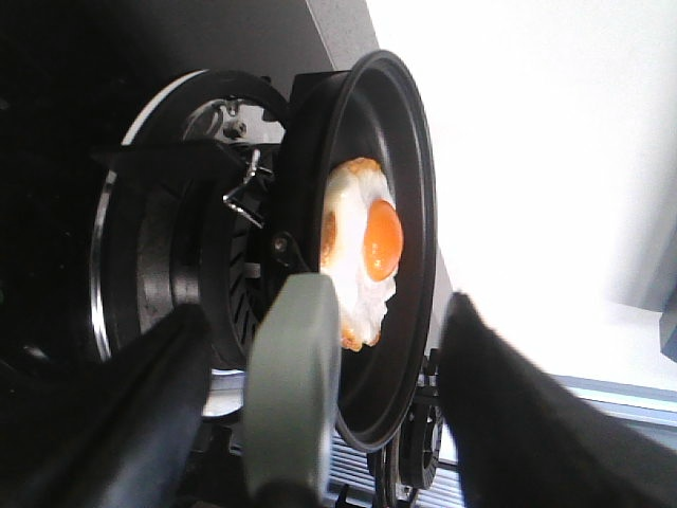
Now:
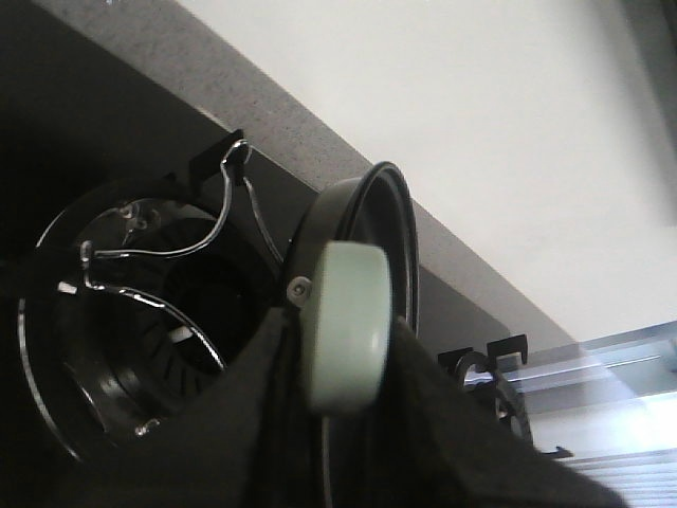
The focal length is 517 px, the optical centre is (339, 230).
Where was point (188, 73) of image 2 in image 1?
out of view
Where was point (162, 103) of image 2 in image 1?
out of view
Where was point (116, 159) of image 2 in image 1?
[228, 39]
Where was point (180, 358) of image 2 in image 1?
[249, 296]
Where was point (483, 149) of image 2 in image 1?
[518, 172]
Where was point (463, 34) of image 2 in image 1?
[577, 59]
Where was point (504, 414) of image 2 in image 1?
[431, 418]
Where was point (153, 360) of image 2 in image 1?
[233, 293]
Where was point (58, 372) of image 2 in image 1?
[132, 271]
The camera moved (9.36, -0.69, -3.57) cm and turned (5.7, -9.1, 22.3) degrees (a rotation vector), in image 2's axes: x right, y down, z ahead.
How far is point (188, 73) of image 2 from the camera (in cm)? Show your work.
In image 1: out of view, so can't triangulate
Estimated depth ~ 40.5 cm
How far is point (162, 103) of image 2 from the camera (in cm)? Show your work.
In image 1: out of view, so can't triangulate
Estimated depth ~ 36.8 cm
